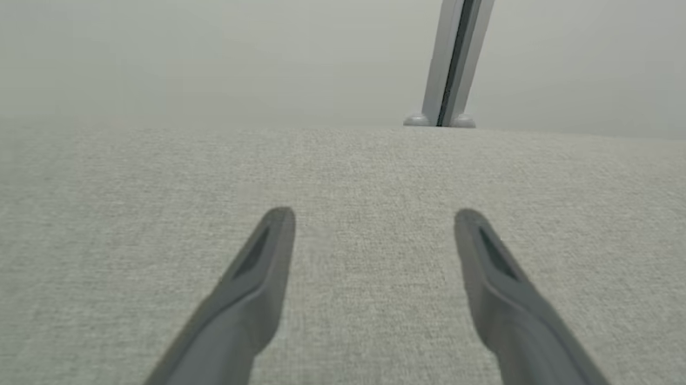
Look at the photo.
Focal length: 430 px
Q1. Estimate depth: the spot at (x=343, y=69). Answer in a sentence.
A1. From the lens, the spot at (x=343, y=69) is about 590 millimetres away.

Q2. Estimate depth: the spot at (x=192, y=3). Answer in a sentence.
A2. From the lens, the spot at (x=192, y=3) is about 527 millimetres away.

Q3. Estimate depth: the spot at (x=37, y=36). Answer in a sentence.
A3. From the lens, the spot at (x=37, y=36) is about 535 millimetres away.

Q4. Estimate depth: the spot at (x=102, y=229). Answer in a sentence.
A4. From the lens, the spot at (x=102, y=229) is about 211 millimetres away.

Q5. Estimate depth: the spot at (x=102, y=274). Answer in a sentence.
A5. From the lens, the spot at (x=102, y=274) is about 187 millimetres away.

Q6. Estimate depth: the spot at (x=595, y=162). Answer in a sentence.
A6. From the lens, the spot at (x=595, y=162) is about 295 millimetres away.

